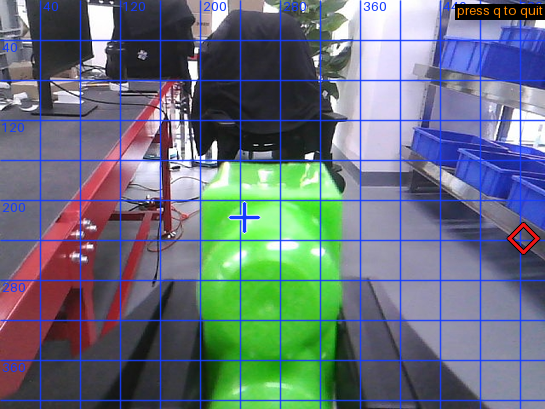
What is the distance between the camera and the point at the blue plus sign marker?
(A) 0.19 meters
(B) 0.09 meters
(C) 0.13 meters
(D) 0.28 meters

B

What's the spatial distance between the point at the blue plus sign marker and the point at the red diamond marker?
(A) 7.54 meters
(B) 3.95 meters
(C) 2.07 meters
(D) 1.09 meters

C

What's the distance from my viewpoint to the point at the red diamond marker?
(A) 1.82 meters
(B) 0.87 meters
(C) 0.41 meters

A

